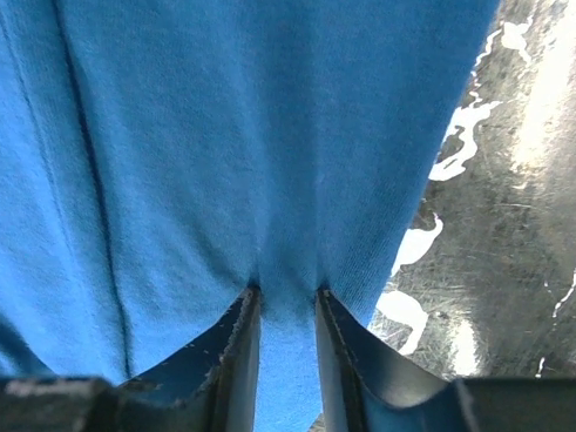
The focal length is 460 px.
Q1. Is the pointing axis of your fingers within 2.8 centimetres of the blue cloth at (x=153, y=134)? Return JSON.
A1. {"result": false}

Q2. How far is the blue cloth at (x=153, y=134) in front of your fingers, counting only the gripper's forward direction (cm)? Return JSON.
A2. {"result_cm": 1.4}

